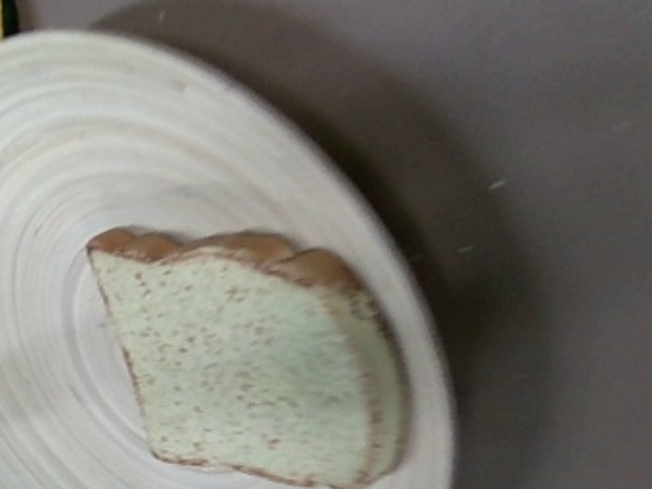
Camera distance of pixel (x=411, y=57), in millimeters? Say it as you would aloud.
two hundred eighty-two millimetres

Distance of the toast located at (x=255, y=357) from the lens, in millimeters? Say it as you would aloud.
three hundred twelve millimetres

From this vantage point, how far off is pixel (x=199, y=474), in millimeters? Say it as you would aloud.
three hundred eighty-three millimetres

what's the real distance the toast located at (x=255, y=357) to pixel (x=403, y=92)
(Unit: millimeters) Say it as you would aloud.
one hundred twenty-one millimetres

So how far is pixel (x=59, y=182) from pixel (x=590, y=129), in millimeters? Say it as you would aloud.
two hundred twenty-five millimetres

